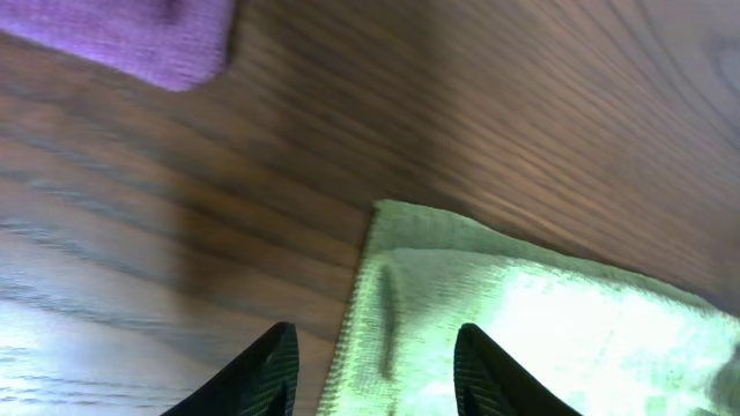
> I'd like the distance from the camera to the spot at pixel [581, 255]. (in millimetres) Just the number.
200
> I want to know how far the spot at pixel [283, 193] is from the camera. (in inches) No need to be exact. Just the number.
5
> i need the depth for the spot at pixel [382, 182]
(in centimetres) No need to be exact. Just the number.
14
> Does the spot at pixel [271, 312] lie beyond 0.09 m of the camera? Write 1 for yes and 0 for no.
1
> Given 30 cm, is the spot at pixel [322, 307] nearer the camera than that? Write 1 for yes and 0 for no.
1
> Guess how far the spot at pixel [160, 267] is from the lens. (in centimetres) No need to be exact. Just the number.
11
